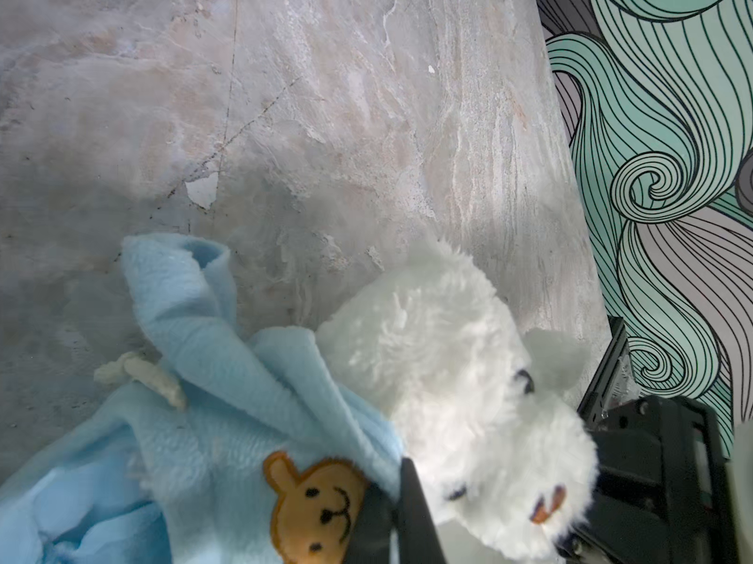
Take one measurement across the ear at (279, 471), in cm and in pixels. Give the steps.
Physical size ≈ 1.0 cm
Endpoints: (269, 456), (292, 490)
Apparent size = √((292 - 269)² + (490 - 456)²) = 41 px
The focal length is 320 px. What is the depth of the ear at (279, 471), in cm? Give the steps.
Distance from the camera = focal length × physical size / apparent size = 320 × 1.0 / 41 = 7.8 cm
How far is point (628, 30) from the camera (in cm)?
48.4
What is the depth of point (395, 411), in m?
0.101
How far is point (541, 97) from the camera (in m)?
0.471
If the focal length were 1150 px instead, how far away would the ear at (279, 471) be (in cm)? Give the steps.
Distance from the camera = focal length × physical size / apparent size = 1150 × 1.0 / 41 = 28.0 cm
